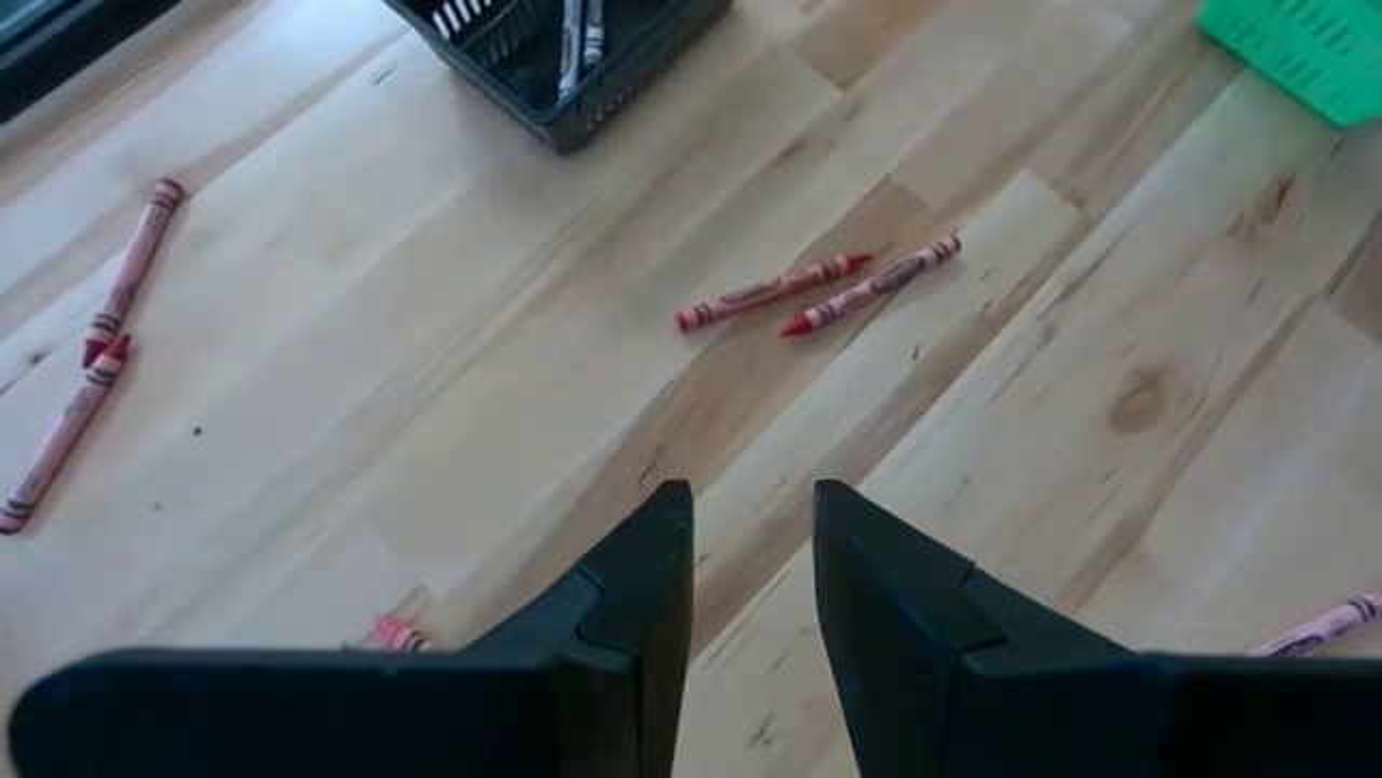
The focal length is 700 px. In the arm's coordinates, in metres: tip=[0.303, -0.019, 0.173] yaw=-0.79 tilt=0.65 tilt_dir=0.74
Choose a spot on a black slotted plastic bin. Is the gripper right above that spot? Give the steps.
Black slotted plastic bin: pixel (497, 35)
Spot straight below the gripper: (710, 574)
Gap right in the picture ≈ -0.103 m
Gap up in the picture ≈ 0.258 m
Picture right, in the arm's axes = (cos(yaw), sin(yaw)) = (cos(-0.79), sin(-0.79)) = (0.704, -0.710)
Picture up, in the arm's axes = (-sin(yaw), cos(yaw)) = (0.710, 0.704)
Move = gap right × picture right + gap up × picture up = -0.103 × (0.704, -0.710) + 0.258 × (0.710, 0.704) = (0.111, 0.255) m
Target = tip + move = (0.303, -0.019) + (0.111, 0.255) = (0.414, 0.236) m
Distance to move = √(0.111² + 0.255²) = 0.278 m
Lined up (within 0.02 m)? 0.278 ≥ 0.02, so no
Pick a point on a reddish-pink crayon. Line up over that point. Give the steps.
Reddish-pink crayon: pixel (109, 323)
Spot straight below the gripper: (710, 574)
Gap right in the picture ≈ -0.263 m
Gap up in the picture ≈ 0.107 m
Picture right, in the arm's axes = (cos(yaw), sin(yaw)) = (cos(-0.79), sin(-0.79)) = (0.704, -0.710)
Picture up, in the arm's axes = (-sin(yaw), cos(yaw)) = (0.710, 0.704)
Move = gap right × picture right + gap up × picture up = -0.263 × (0.704, -0.710) + 0.107 × (0.710, 0.704) = (-0.109, 0.262) m
Target = tip + move = (0.303, -0.019) + (-0.109, 0.262) = (0.194, 0.243) m
Distance to move = √((-0.109)² + 0.262²) = 0.284 m
Already lined up (within 0.02 m)? 0.284 ≥ 0.02, so no
